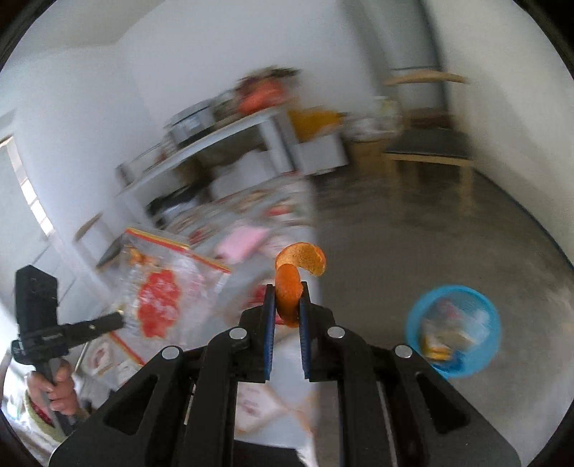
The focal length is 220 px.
Operator: 16 centimeters — is the surface at <324, 365> closer than that to the camera? Return a boolean.
Robot: true
Operator: What's the depth to the surface at <218, 358>? [centimetres]
Robot: 6.3
Operator: Can you estimate how far the surface at <266, 231> is from the surface at <194, 297>? [centimetres]
Robot: 21.2
Operator: Find the distance between the surface at <297, 223> and the surface at <218, 358>. [centimetres]
Robot: 45.8
Operator: Guess how far the surface at <277, 232> is from the lens. [centimetres]
Robot: 47.2
Operator: distance camera the surface at <266, 231>
[centimetres]
Robot: 49.4
Operator: What's the depth of the surface at <396, 356> in this frame? [centimetres]
Robot: 6.1
